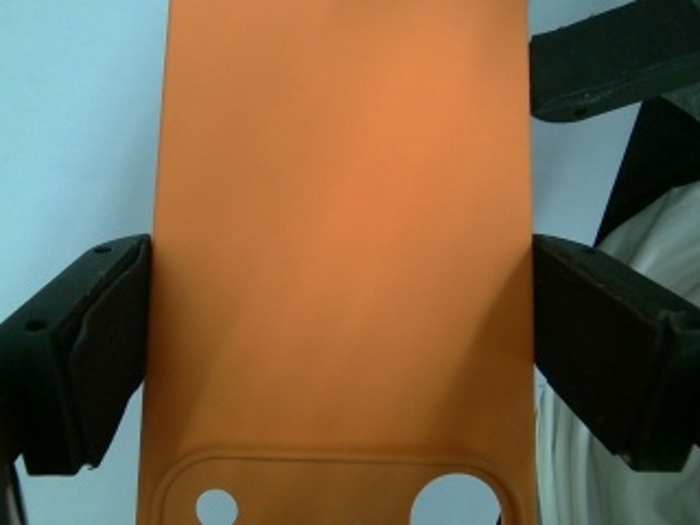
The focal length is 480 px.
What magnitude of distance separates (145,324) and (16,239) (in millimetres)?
159

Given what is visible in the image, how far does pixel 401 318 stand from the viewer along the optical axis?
3.37 inches

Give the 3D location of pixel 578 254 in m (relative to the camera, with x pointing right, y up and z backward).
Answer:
(0.039, 0.001, -0.084)

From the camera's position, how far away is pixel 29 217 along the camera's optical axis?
0.196 metres

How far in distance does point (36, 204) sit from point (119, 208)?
3.6 centimetres

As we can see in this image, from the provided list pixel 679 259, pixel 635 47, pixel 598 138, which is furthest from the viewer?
pixel 679 259

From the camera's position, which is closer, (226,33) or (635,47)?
(226,33)

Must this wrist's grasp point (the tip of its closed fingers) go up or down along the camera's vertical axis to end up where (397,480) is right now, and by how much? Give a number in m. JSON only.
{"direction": "down", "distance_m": 0.035}

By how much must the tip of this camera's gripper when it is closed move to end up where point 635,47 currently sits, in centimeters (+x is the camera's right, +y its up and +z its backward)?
(6.6, 5.2, -0.3)

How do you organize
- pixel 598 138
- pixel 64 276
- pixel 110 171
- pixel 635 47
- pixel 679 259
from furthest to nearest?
pixel 679 259
pixel 598 138
pixel 110 171
pixel 635 47
pixel 64 276

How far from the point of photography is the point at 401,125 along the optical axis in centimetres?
8.9

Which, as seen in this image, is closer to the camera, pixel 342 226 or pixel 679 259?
pixel 342 226

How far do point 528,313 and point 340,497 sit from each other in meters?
0.046

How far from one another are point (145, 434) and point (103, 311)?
0.085ft

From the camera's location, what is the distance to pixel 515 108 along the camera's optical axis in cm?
9.2

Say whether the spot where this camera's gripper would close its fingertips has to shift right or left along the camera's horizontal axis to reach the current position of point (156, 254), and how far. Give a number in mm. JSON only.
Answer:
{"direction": "left", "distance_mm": 35}

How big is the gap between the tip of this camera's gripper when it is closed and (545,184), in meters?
0.155

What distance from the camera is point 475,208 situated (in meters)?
0.089

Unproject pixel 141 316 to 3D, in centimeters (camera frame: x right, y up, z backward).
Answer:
(-3.6, -0.9, -8.0)

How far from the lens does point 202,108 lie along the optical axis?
8.6cm

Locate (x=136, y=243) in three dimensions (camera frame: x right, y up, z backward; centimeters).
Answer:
(-3.8, 0.3, -8.2)

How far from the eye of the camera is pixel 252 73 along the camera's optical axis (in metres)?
0.087

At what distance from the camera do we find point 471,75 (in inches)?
3.62

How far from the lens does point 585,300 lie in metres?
0.077

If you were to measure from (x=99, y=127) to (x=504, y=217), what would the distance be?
0.189 m

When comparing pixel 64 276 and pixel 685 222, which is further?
pixel 685 222
